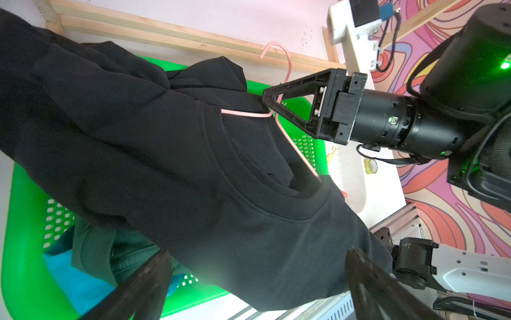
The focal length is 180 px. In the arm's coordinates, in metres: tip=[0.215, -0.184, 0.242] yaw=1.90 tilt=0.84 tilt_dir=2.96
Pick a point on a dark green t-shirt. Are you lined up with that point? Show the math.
Dark green t-shirt: at (110, 249)
Going straight down, the gripper lands at: (220, 239)
Offset right in the image ≈ -0.078 m
Offset up in the image ≈ -0.007 m
Image right, in the arm's axes = (cos(yaw), sin(yaw)) = (cos(1.90), sin(1.90)) = (-0.323, 0.946)
Image up, in the arm's axes = (-sin(yaw), cos(yaw)) = (-0.946, -0.323)
Move = offset right × image right + offset up × image up = -0.078 × (-0.323, 0.946) + (-0.007) × (-0.946, -0.323) = (0.032, -0.072) m
New position = tip + move = (0.215, -0.184) + (0.032, -0.072) = (0.247, -0.256) m
Distance to move = √(0.032² + (-0.072)²) = 0.079 m
Lined up (within 0.02 m)? 0.079 ≥ 0.02, so no
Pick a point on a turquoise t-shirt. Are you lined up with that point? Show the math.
Turquoise t-shirt: at (77, 279)
Going straight down, the gripper lands at: (220, 239)
Offset right in the image ≈ -0.104 m
Offset up in the image ≈ -0.034 m
Image right, in the arm's axes = (cos(yaw), sin(yaw)) = (cos(1.90), sin(1.90)) = (-0.323, 0.946)
Image up, in the arm's axes = (-sin(yaw), cos(yaw)) = (-0.946, -0.323)
Move = offset right × image right + offset up × image up = -0.104 × (-0.323, 0.946) + (-0.034) × (-0.946, -0.323) = (0.066, -0.087) m
New position = tip + move = (0.215, -0.184) + (0.066, -0.087) = (0.281, -0.271) m
Distance to move = √(0.066² + (-0.087)²) = 0.109 m
Lined up (within 0.02 m)? 0.109 ≥ 0.02, so no
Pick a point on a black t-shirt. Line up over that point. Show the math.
Black t-shirt: at (165, 155)
Going straight down, the gripper lands at: (220, 239)
Offset right in the image ≈ -0.047 m
Offset up in the image ≈ 0.065 m
Image right, in the arm's axes = (cos(yaw), sin(yaw)) = (cos(1.90), sin(1.90)) = (-0.323, 0.946)
Image up, in the arm's axes = (-sin(yaw), cos(yaw)) = (-0.946, -0.323)
Move = offset right × image right + offset up × image up = -0.047 × (-0.323, 0.946) + 0.065 × (-0.946, -0.323) = (-0.046, -0.065) m
New position = tip + move = (0.215, -0.184) + (-0.046, -0.065) = (0.169, -0.249) m
Distance to move = √((-0.046)² + (-0.065)²) = 0.080 m
Lined up already (within 0.02 m)? 0.080 ≥ 0.02, so no
